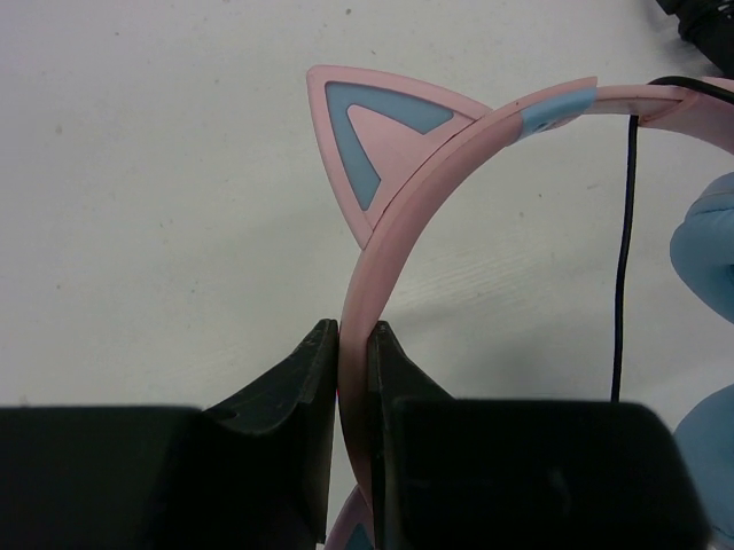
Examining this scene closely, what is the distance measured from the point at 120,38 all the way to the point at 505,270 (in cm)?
37.7

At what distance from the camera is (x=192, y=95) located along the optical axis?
0.368 meters

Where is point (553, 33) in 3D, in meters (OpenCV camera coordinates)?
(0.159, -0.215, 0.385)

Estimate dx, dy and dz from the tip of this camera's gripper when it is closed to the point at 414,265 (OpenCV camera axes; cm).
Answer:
(3.9, -2.8, 18.8)

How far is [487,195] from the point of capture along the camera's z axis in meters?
0.351

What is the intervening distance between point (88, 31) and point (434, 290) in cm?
36.9

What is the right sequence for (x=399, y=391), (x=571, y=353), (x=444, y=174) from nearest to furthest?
(x=399, y=391) < (x=444, y=174) < (x=571, y=353)

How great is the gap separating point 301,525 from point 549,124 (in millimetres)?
121

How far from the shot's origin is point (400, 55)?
379 millimetres

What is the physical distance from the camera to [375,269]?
0.400 feet

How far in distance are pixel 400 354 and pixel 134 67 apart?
0.390 meters

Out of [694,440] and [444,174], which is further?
[694,440]

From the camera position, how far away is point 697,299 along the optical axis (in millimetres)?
333

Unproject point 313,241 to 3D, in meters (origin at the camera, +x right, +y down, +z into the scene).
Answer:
(-0.043, -0.030, 0.341)

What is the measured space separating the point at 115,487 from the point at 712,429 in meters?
0.198

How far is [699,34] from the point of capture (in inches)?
13.85

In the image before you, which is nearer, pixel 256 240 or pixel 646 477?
pixel 646 477

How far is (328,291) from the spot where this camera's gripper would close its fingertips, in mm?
184

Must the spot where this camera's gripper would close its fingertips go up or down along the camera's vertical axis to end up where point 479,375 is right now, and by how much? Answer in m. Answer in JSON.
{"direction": "down", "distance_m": 0.051}

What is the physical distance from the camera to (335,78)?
11.9 cm

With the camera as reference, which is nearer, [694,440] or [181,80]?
[694,440]

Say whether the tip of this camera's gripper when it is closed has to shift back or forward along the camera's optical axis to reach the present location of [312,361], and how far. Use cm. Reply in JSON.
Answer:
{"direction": "back", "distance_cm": 4.5}

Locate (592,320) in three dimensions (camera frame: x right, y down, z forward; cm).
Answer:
(16.4, 2.9, 32.9)

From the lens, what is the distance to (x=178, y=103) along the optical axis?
1.203ft

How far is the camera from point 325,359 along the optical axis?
10.9 centimetres

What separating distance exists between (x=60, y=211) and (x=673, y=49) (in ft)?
1.721

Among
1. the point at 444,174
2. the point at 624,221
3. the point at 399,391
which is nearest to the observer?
the point at 399,391
